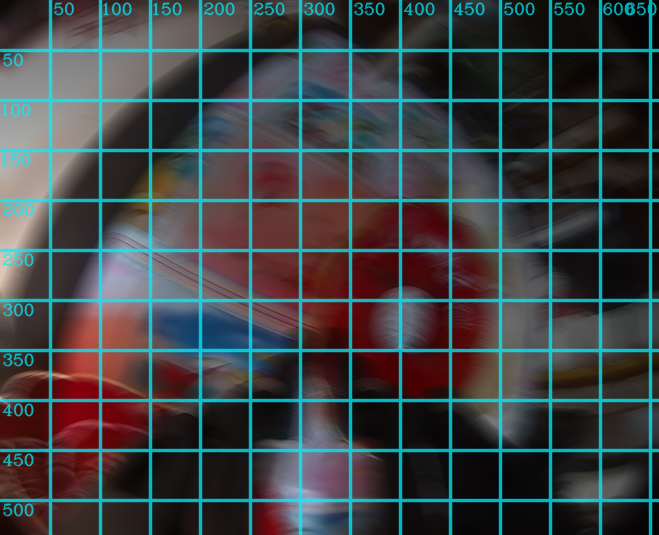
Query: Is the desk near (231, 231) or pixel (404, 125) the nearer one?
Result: desk near (231, 231)
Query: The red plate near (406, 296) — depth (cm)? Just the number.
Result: 16.1
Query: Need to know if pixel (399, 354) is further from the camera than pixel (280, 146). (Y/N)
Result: N.
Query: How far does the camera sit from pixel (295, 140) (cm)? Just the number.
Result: 22.5
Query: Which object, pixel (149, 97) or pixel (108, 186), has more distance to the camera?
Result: pixel (149, 97)
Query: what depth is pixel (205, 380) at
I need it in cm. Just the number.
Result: 14.5
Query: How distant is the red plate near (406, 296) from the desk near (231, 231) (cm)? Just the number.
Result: 13.2
